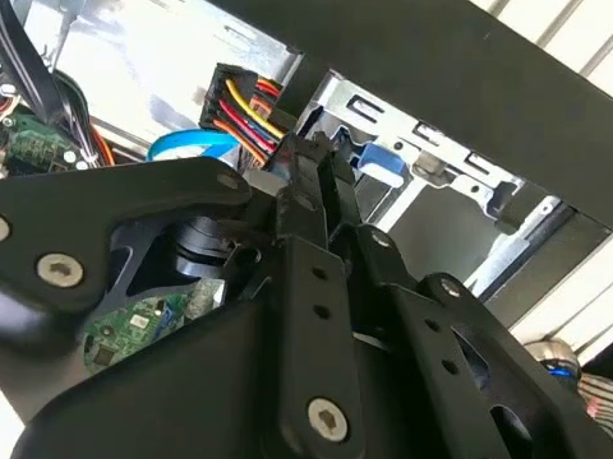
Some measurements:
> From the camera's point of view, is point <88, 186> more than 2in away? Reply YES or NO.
YES
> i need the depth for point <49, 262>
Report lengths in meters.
0.072m
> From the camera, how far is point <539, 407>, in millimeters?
100mm
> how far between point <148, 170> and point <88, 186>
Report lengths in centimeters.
1.6cm
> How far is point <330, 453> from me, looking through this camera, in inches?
2.5in
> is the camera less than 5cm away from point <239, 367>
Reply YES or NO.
NO
